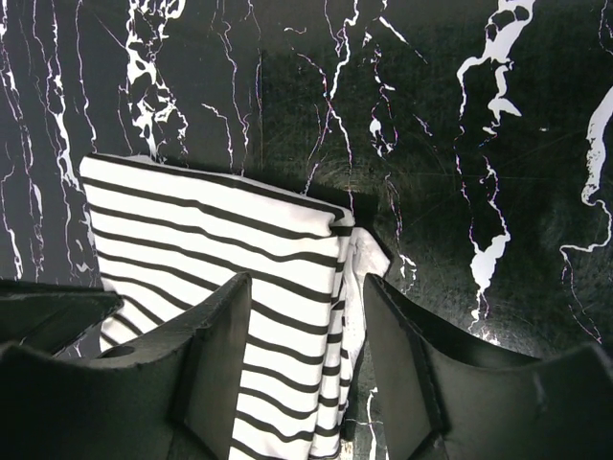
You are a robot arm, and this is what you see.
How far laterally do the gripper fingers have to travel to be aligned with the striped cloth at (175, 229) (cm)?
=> Left by 8.3 centimetres.
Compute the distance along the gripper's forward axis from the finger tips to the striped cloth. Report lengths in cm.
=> 7.4 centimetres.
